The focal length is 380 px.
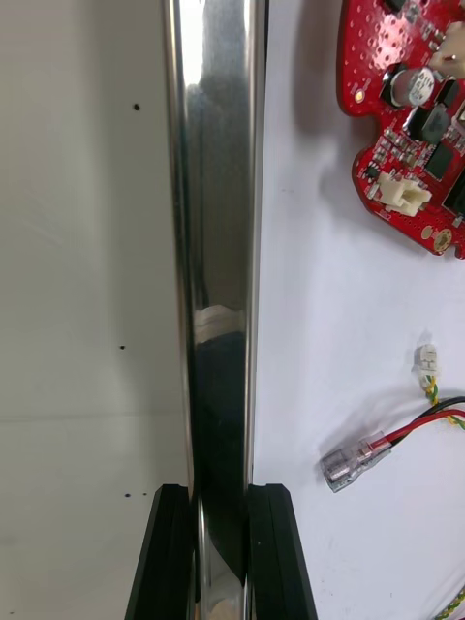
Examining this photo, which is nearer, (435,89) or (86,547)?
(435,89)

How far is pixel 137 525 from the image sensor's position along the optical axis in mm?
142

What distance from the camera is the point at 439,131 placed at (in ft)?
0.334

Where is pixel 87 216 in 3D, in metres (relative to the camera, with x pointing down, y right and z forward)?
(-0.024, -0.035, 0.098)

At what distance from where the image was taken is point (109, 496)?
134 millimetres

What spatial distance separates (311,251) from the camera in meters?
0.113

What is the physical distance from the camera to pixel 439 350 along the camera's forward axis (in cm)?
13.5

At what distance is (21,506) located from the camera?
12.9 cm

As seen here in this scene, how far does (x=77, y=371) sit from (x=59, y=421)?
0.019 m

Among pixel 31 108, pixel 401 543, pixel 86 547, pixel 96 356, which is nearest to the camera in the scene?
pixel 31 108

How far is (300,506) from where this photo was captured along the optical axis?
0.507 ft

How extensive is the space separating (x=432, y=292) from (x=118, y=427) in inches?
4.41

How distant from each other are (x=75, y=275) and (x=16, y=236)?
0.055 feet

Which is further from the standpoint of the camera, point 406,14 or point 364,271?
point 364,271

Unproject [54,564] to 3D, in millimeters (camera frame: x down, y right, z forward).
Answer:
(96, -64, 142)

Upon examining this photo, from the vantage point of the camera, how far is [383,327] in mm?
128

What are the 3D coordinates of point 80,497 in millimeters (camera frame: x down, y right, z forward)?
(65, -50, 132)

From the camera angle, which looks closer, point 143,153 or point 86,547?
point 143,153

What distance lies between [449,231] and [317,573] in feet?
0.523

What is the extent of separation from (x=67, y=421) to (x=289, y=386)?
0.072 m

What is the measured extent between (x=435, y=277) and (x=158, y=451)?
0.109 metres

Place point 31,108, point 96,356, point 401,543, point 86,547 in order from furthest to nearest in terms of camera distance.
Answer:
1. point 401,543
2. point 86,547
3. point 96,356
4. point 31,108

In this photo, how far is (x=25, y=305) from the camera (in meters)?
0.103
